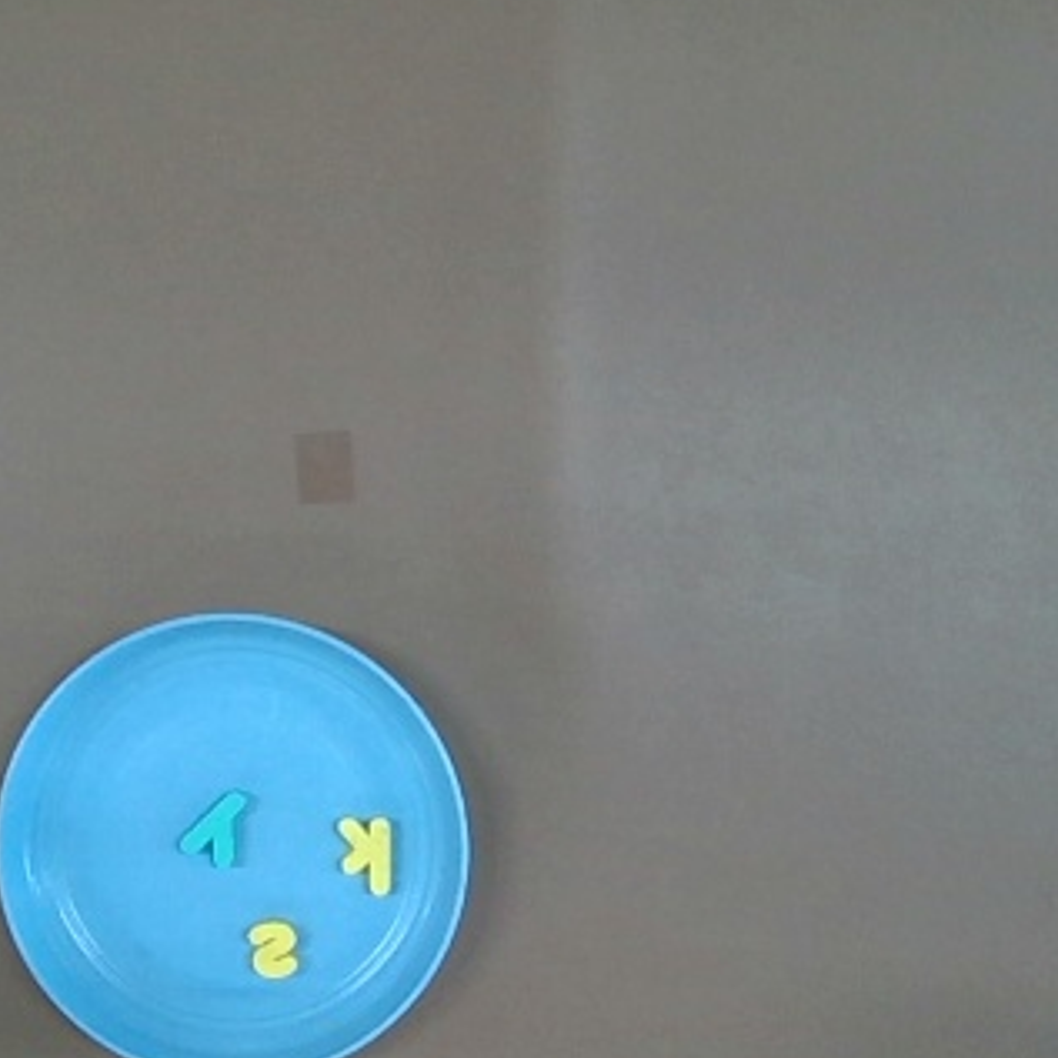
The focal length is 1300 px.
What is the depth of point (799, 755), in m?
0.558
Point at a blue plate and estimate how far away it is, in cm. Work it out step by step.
Position in the image: (198, 785)
Opposite edges: (65, 682), (400, 1017)
Size in pixels = √((400 - 65)² + (1017 - 682)²) = 474 px
Physical size ≈ 20.0 cm
Distance = focal length · physical size / size in pixels = 1300 · 20.0 / 474 = 54.9 cm
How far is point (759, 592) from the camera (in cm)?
55.4
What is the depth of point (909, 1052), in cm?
56.4
